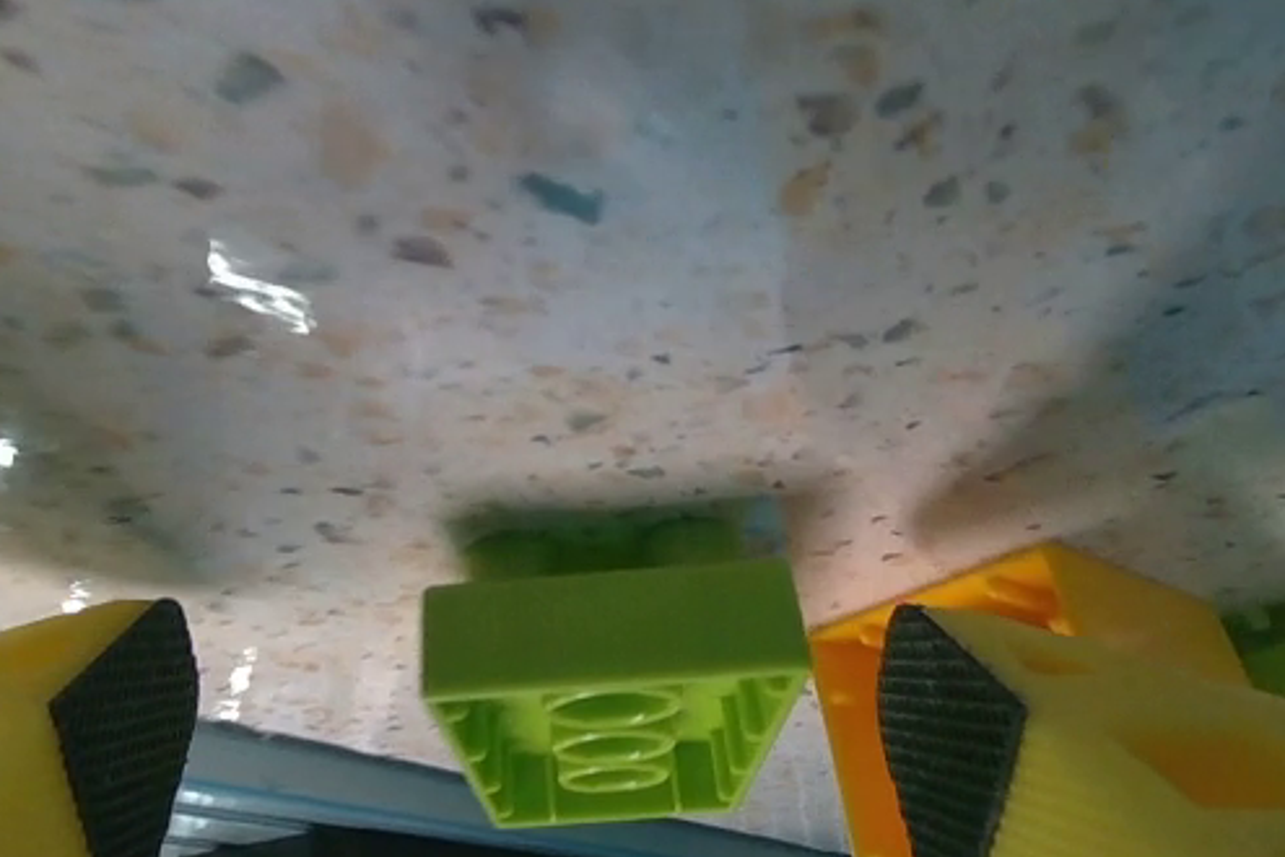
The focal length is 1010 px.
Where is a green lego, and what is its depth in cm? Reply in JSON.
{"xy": [616, 671], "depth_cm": 7.8}
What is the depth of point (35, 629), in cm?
8.1
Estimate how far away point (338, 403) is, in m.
0.072
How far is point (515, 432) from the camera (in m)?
0.076
